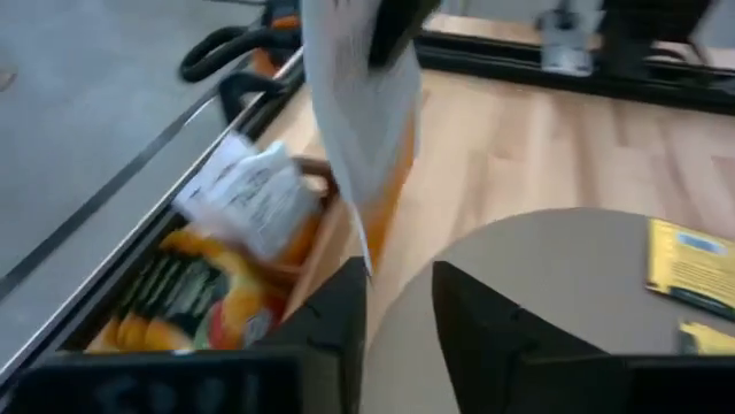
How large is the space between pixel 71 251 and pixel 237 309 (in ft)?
4.858

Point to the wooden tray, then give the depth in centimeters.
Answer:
(325,248), 24.3 centimeters

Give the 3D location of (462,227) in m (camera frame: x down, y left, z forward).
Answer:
(0.014, -0.076, 0.309)

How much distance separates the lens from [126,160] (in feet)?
5.357

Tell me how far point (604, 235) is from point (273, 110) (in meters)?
0.342

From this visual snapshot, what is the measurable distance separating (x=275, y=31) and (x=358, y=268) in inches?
58.52

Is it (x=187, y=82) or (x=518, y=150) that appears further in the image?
(x=187, y=82)

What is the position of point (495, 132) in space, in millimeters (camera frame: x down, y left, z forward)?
(-82, -132, 393)

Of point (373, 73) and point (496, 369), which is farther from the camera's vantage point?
point (373, 73)

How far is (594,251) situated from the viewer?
292 mm

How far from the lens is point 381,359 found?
0.239 metres

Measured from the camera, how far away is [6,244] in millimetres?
1335

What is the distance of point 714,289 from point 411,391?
0.231m

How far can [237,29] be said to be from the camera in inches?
63.00

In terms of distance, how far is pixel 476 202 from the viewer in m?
0.327

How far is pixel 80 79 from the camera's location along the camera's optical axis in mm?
2084

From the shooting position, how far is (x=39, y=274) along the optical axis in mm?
1249

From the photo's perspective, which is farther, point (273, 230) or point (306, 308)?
point (273, 230)
